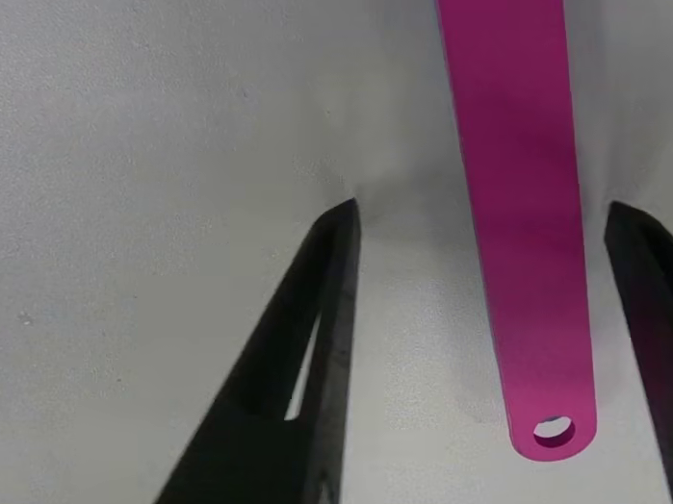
The distance from the camera to the spot at (x=580, y=88) is eleven centimetres.
The distance from the camera to the spot at (x=115, y=248) is fourteen centimetres.
The distance from the camera to the spot at (x=287, y=328) is nine centimetres.
The distance from the camera to the spot at (x=553, y=147) is ten centimetres.
The distance from the camera to the spot at (x=672, y=421) is eight centimetres.
The distance from the camera to the spot at (x=474, y=289) is thirteen centimetres.
A string stretched from the spot at (x=287, y=328) to the spot at (x=672, y=421) would measure six centimetres.
